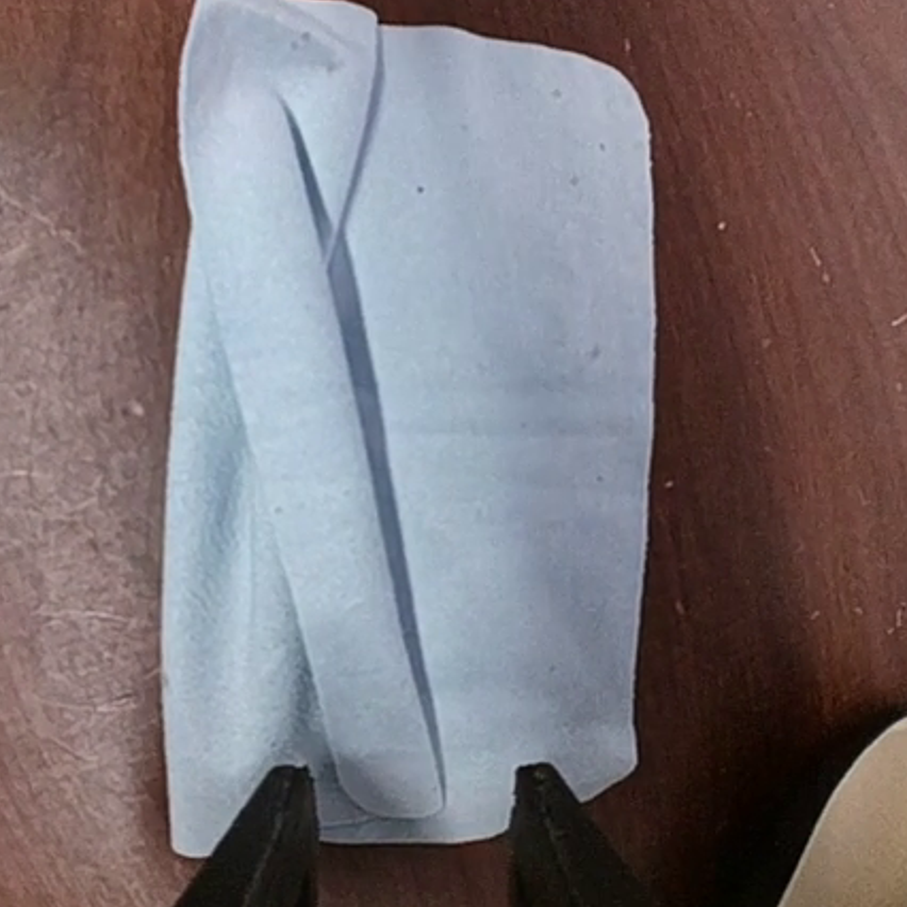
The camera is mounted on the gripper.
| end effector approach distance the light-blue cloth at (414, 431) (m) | 0.035 |
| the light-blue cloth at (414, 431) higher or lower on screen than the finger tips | higher |
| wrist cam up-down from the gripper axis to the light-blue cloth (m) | 0.041 up |
